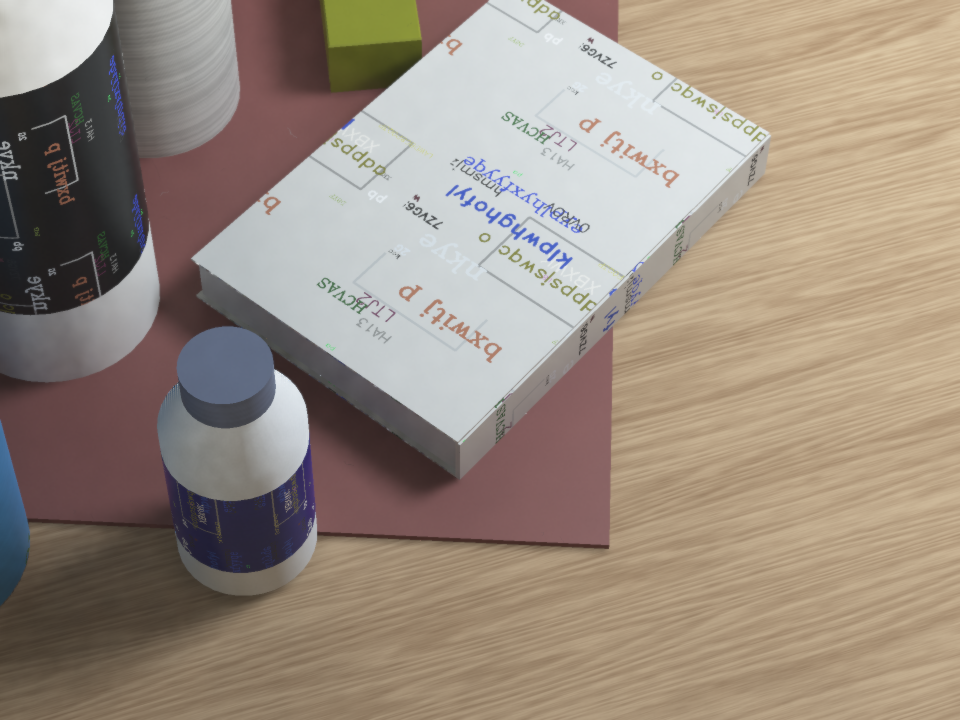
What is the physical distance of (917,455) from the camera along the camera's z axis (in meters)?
0.829

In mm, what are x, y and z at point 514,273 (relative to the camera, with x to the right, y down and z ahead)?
(13, -31, 844)

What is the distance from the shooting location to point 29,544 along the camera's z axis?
0.793 m

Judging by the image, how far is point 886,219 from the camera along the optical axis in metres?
0.894

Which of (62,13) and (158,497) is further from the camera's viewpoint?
(158,497)

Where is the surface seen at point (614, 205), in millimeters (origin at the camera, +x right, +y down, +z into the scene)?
(50, -57, 864)

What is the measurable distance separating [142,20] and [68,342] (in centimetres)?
12.1

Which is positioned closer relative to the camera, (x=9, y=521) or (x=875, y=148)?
(x=9, y=521)

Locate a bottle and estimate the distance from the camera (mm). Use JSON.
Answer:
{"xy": [237, 465], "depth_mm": 731}

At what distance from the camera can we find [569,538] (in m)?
0.804

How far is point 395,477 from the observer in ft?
2.685

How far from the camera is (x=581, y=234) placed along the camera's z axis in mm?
855

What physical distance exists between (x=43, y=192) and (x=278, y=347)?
0.124 metres

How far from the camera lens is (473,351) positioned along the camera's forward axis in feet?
2.700

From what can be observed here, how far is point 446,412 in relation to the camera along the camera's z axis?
31.78 inches

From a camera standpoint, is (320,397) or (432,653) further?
(320,397)

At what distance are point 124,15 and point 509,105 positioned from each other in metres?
0.151

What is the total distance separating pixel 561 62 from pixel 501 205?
77 mm
